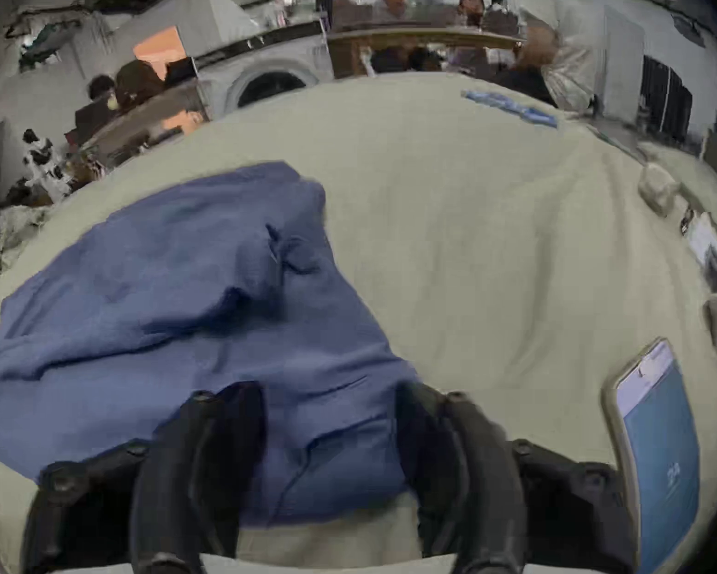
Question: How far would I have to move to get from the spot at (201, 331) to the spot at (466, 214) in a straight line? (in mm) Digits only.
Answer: 164

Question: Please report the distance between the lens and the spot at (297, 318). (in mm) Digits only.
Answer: 116

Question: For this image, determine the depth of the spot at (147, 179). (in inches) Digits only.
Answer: 12.7

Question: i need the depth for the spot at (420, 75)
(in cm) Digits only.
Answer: 52.3

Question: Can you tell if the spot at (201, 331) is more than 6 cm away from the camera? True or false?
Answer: True.

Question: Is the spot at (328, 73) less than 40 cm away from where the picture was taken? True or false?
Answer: False.

